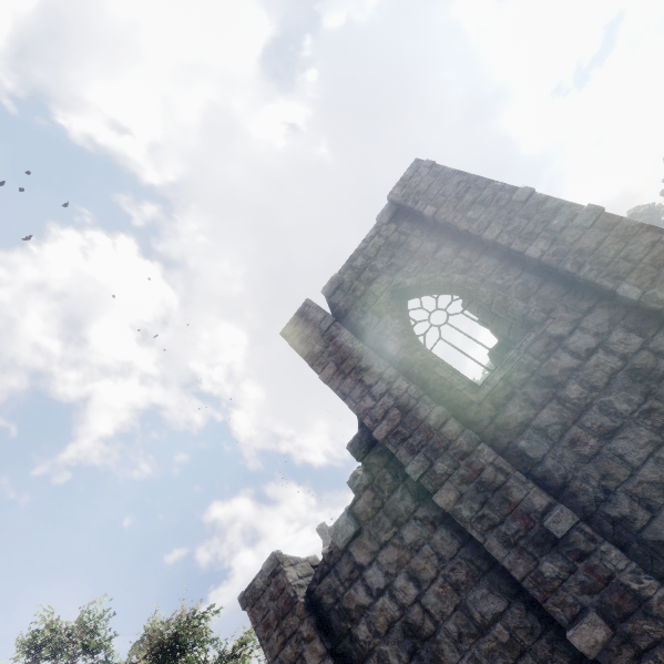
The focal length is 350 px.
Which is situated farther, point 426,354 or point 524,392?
point 426,354

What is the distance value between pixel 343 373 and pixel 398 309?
202 cm

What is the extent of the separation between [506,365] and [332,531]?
15.9 ft

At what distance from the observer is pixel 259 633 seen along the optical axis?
23.5 feet

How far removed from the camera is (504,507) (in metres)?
5.68

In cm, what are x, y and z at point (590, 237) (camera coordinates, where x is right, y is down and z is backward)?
(471, -172, -654)

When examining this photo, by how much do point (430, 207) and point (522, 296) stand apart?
3059mm

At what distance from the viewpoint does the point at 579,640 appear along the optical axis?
4704 millimetres

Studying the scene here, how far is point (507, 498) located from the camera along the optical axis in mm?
5711

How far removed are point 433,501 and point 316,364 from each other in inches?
156

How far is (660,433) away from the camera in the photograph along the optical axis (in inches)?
209

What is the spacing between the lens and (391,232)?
31.0 feet

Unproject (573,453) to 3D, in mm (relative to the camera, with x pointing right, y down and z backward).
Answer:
(3906, 1967, -5746)

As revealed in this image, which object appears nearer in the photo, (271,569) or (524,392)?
(524,392)

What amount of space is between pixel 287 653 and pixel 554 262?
9000 millimetres

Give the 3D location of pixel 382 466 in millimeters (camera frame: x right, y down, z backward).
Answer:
(1062, 2769, -7300)

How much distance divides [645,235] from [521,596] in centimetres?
624

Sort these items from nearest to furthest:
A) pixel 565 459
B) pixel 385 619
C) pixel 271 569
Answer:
pixel 565 459, pixel 385 619, pixel 271 569

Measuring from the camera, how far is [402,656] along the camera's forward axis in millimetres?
5975

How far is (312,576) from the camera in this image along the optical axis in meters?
7.76

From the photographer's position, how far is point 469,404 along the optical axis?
685cm

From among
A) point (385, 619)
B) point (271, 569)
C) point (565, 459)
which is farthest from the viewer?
point (271, 569)

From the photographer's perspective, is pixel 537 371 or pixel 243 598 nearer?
pixel 537 371
